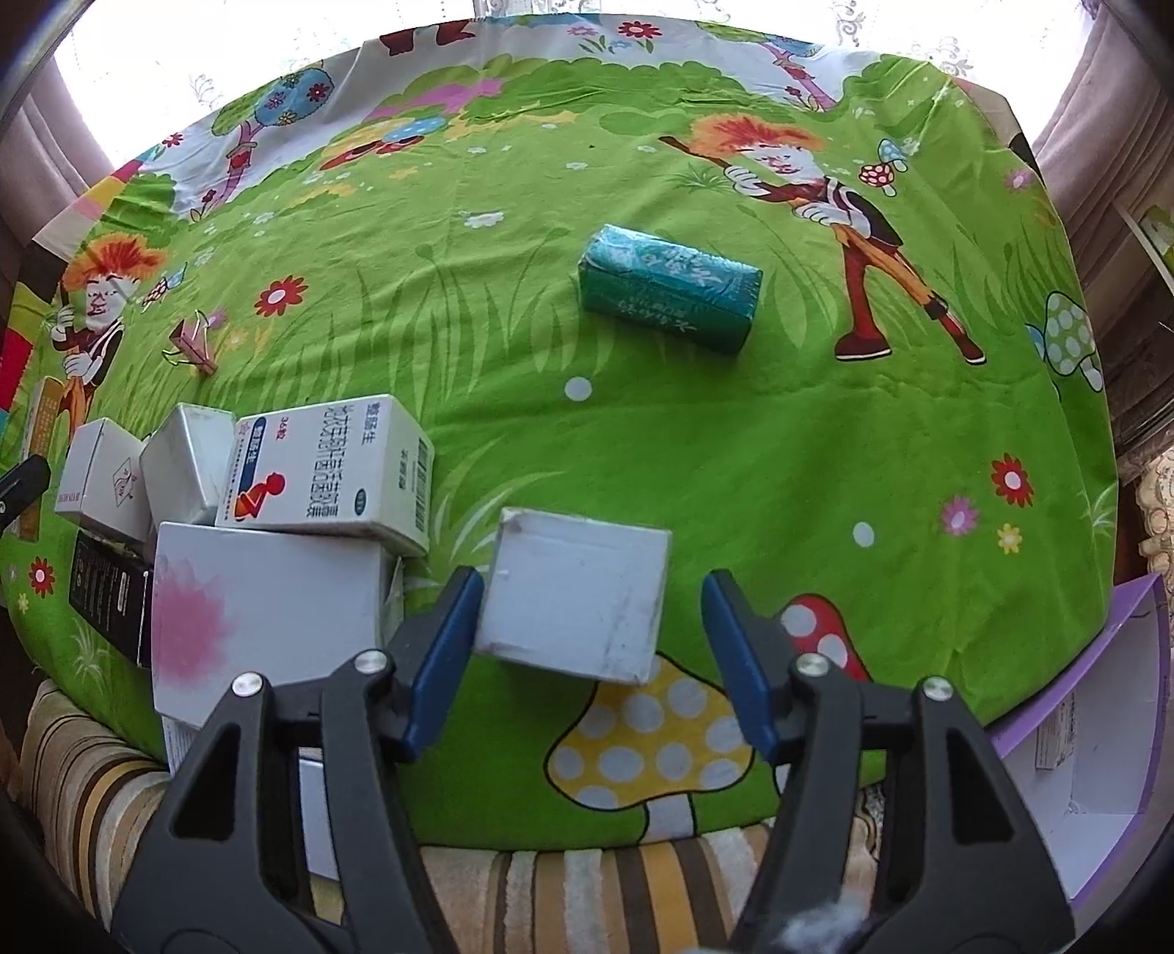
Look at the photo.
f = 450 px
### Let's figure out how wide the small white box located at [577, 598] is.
The breadth of the small white box located at [577, 598] is about 4.3 cm.

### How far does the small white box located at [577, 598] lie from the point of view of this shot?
The z-distance from the camera to the small white box located at [577, 598] is 10.6 cm.

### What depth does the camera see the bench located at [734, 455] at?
Seen from the camera, the bench located at [734, 455] lies at a depth of 15.7 cm.

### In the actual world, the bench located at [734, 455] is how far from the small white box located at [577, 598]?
The distance from the bench located at [734, 455] to the small white box located at [577, 598] is 8.2 cm.

